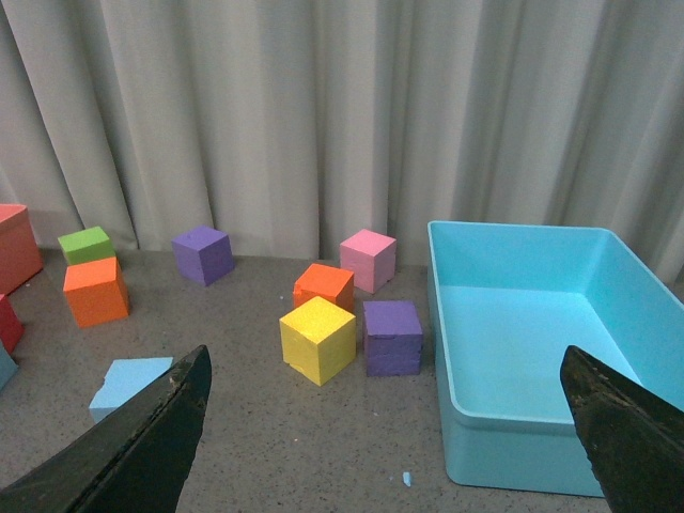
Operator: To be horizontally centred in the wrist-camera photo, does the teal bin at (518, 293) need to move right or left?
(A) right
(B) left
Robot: (B)
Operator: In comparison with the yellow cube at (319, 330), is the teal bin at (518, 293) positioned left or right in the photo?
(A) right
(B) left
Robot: (A)
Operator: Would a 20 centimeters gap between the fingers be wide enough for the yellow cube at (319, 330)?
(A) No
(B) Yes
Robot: (B)
